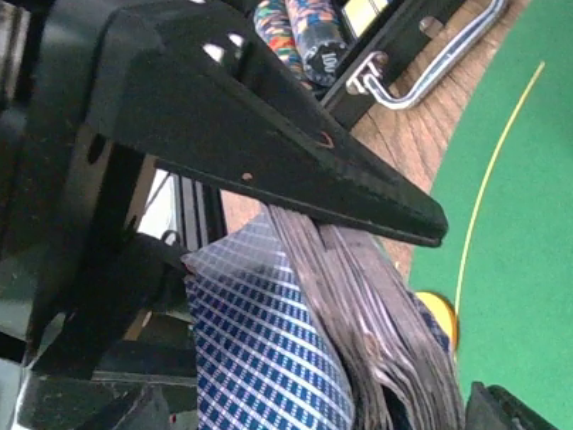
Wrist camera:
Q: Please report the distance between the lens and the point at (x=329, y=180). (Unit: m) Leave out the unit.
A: 0.108
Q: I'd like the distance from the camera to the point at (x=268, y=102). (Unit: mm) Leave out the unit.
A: 138
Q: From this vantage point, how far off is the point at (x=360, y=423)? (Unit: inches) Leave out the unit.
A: 3.5
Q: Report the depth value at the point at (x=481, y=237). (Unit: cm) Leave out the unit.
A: 27.1
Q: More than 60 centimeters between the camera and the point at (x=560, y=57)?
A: no
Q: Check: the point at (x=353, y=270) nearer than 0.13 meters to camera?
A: yes
